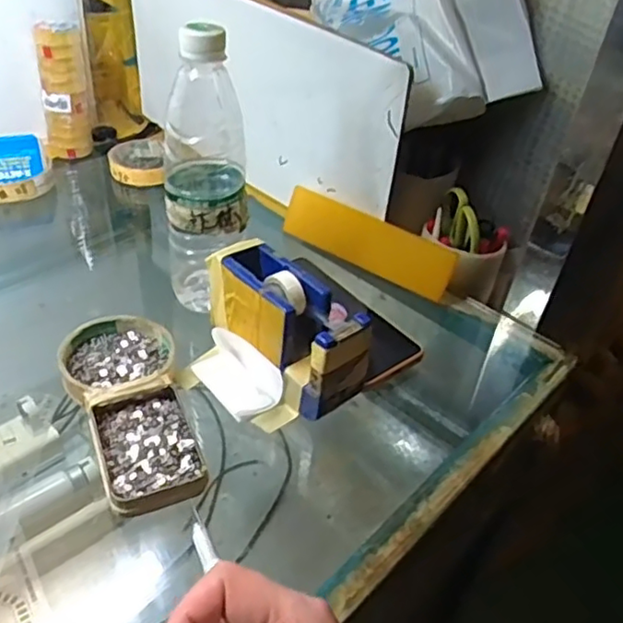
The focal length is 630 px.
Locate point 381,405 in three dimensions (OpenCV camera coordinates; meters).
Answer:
(0.079, 0.106, 0.710)

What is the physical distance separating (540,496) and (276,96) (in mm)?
939

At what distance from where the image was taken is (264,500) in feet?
1.979

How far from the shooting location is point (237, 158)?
1.638 feet

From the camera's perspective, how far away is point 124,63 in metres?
0.817

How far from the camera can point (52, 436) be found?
1.982 feet

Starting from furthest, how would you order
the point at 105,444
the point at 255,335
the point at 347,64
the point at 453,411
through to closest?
the point at 453,411, the point at 347,64, the point at 255,335, the point at 105,444

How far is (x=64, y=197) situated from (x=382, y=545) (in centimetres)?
62.8

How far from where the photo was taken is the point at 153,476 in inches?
15.64

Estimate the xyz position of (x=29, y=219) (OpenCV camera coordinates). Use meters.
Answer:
(-0.322, -0.105, 0.715)

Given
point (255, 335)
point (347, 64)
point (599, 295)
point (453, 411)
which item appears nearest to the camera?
point (255, 335)

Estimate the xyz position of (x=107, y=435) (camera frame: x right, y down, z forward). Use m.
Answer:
(-0.138, 0.084, 0.423)

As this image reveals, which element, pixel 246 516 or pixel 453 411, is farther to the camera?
pixel 453 411

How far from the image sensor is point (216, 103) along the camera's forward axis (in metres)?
0.471

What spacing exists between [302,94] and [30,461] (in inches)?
17.25

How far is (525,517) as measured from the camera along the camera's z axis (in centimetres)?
120.2

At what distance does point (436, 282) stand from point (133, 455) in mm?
317

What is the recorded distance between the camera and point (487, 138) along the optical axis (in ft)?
2.104

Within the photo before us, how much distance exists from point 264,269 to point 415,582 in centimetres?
84.0

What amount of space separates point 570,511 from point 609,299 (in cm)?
75.1

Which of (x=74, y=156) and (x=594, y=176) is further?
(x=74, y=156)

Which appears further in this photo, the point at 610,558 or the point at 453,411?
the point at 610,558

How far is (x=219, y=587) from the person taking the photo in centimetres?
24.2
